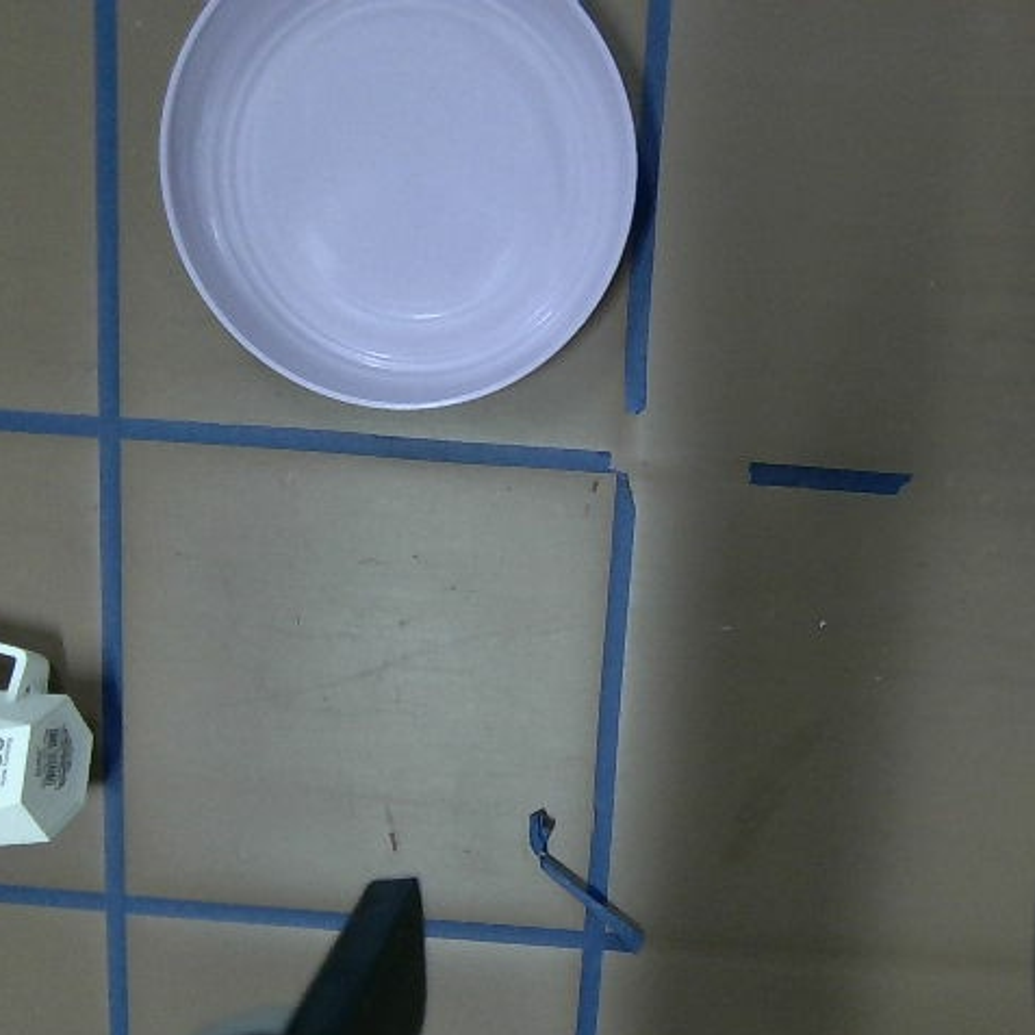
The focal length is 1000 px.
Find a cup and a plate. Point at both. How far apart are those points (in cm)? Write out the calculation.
Cup: at (24, 736), depth ~ 43.2 cm
Plate: at (400, 179), depth ~ 44.0 cm
Offset in the image plane ~ 29.1 cm
Depth offset = 44.0 - 43.2 = 0.8 cm
Distance = sqrt(offset in the image plane**2 + depth offset**2) = sqrt(29.1**2 + 0.8**2) = 29.1 cm
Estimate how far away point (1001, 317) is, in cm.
45.0
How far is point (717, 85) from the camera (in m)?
0.43
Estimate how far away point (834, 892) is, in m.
0.50
